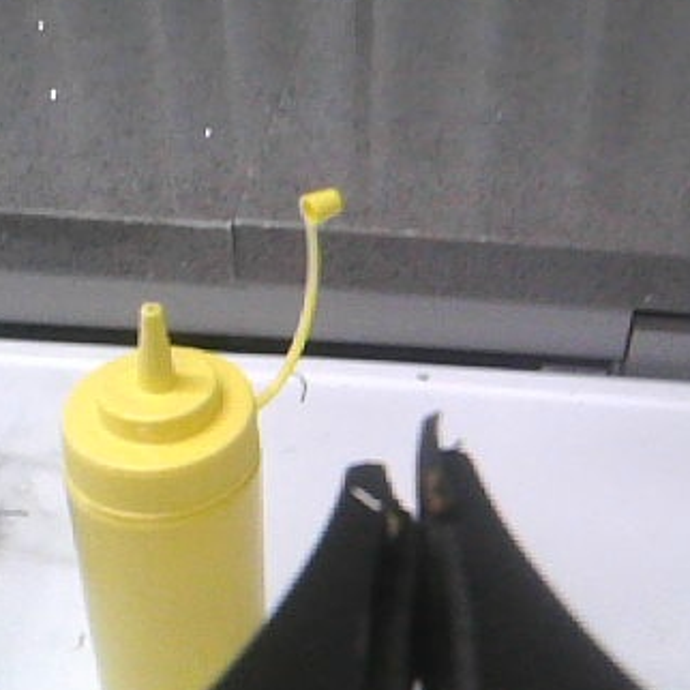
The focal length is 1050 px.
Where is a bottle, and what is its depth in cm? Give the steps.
Location: (163, 438)
Edges: (64, 442), (260, 480)
Size in the image = √((260 - 64)² + (480 - 442)²) = 200 px
True size ≈ 6.2 cm
Distance = focal length × true size / size in the image = 1050 × 6.2 / 200 = 32.5 cm
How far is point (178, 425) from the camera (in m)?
0.32
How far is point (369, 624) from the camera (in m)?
0.08
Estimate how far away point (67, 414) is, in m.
0.33
